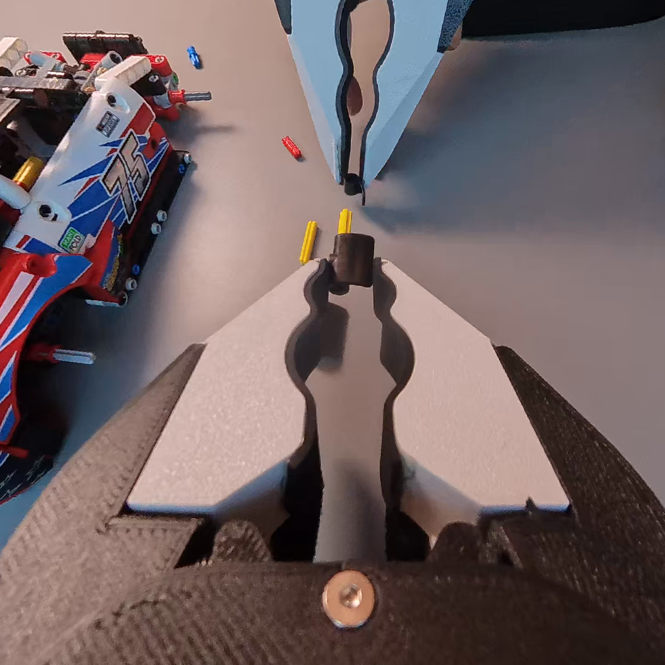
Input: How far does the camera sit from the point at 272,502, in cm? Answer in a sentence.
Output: The camera's distance to the point at 272,502 comes out to 7.1 centimetres.
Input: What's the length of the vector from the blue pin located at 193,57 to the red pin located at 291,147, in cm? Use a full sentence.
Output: The Euclidean distance from the blue pin located at 193,57 to the red pin located at 291,147 measures 10.9 centimetres.
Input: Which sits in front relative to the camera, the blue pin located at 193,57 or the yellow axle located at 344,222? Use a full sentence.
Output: Depth-wise, of the blue pin located at 193,57 and the yellow axle located at 344,222, the nearer is the yellow axle.
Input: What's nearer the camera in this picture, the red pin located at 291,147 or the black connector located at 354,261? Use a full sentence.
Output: When the red pin located at 291,147 and the black connector located at 354,261 are compared by distance to the camera, the closer is the black connector.
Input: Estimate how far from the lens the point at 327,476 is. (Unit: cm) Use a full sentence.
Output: Seen from the camera, the point at 327,476 lies at a depth of 16.3 centimetres.
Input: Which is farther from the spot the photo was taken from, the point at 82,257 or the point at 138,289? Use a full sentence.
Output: Between the point at 82,257 and the point at 138,289, the object deeper in the scene is the point at 138,289.
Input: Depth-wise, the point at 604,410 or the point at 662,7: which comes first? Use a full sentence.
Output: Checking the point at 604,410 against the point at 662,7, the one with less depth is the point at 604,410.
